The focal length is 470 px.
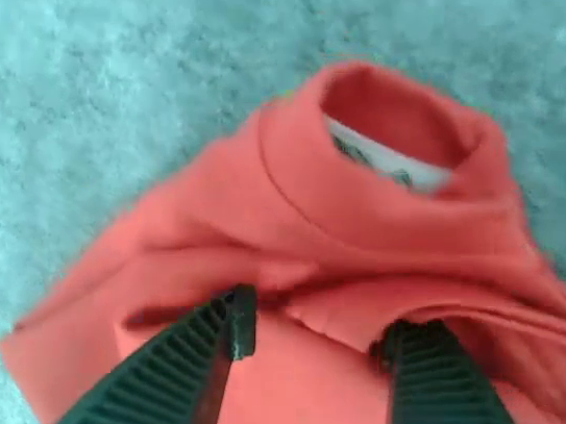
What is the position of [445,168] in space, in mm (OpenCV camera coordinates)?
(42, -11, 123)

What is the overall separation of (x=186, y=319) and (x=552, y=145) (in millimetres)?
101

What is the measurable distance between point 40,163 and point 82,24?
4.8 centimetres

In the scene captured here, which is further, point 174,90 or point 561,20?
point 174,90

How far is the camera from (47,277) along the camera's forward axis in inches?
6.75

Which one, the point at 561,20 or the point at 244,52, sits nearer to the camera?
the point at 561,20

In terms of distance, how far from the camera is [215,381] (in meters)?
0.101

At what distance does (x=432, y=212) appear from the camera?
90 millimetres

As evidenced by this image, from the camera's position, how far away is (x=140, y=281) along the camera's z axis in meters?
0.132

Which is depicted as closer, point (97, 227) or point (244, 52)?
point (244, 52)

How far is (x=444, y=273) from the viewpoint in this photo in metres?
0.106

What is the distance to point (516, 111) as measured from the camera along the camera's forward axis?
120 mm

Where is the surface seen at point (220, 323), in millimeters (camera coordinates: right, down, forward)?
(-15, 27, 112)

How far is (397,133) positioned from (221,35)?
0.187 feet

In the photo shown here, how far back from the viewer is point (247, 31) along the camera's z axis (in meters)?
0.133

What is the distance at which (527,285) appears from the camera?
10.2cm

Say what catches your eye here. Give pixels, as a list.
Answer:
- red shirt (361, 224)

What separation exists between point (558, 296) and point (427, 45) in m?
0.068
